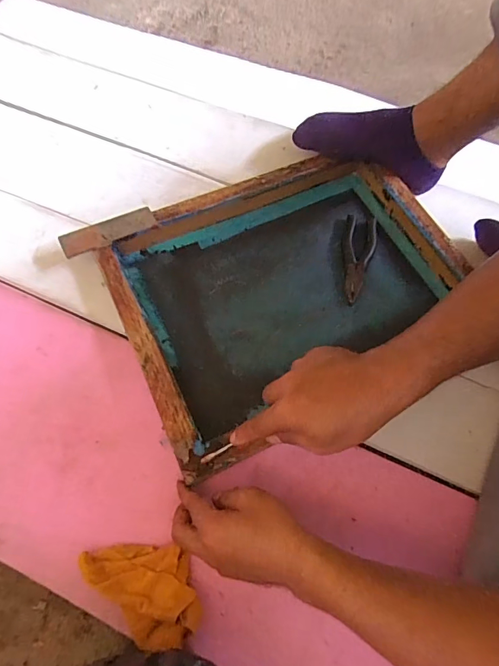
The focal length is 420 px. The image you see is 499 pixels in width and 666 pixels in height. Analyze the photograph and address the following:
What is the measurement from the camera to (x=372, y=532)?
462mm

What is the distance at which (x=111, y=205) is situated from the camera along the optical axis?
62.2 centimetres

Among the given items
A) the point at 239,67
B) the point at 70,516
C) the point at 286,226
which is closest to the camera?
the point at 70,516

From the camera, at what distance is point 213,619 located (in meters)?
0.420

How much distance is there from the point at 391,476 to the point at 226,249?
1.200 ft

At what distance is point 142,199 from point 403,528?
1.825ft

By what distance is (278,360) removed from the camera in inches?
21.58

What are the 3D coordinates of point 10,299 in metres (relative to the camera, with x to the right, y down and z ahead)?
(-0.316, -0.044, 0.557)

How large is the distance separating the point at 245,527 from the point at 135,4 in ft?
3.163

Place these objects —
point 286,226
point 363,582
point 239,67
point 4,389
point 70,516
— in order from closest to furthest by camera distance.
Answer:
point 363,582
point 70,516
point 4,389
point 286,226
point 239,67

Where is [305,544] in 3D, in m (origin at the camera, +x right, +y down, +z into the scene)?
(0.049, 0.186, 0.373)

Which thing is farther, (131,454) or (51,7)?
(51,7)

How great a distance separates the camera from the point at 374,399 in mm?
357

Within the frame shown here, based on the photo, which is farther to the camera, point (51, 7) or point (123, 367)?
point (51, 7)

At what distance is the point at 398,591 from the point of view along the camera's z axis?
1.091 ft

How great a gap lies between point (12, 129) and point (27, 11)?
288 mm

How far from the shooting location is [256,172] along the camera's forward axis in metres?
0.658

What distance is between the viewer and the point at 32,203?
614mm

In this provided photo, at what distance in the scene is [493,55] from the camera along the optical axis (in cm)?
46.1

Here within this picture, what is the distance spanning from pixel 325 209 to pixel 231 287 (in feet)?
0.614

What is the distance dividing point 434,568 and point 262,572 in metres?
0.197

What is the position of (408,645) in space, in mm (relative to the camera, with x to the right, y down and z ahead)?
(118, 232, 315)
